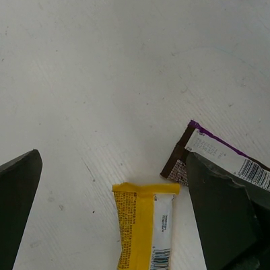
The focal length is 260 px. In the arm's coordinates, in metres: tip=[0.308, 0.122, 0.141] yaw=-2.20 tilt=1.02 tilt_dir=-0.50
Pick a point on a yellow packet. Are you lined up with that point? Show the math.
Yellow packet: at (144, 242)
Going straight down, the gripper lands at: (143, 159)
Gap right in the picture ≈ 0.005 m
Gap up in the picture ≈ -0.076 m
Picture right, in the arm's axes = (cos(yaw), sin(yaw)) = (cos(-2.20), sin(-2.20)) = (-0.589, -0.808)
Picture up, in the arm's axes = (-sin(yaw), cos(yaw)) = (0.808, -0.589)
Move = gap right × picture right + gap up × picture up = 0.005 × (-0.589, -0.808) + (-0.076) × (0.808, -0.589) = (-0.064, 0.041) m
Target = tip + move = (0.308, 0.122) + (-0.064, 0.041) = (0.244, 0.163) m
Length of the move = √((-0.064)² + 0.041²) = 0.076 m
Lined up (within 0.02 m)? 0.076 ≥ 0.02, so no
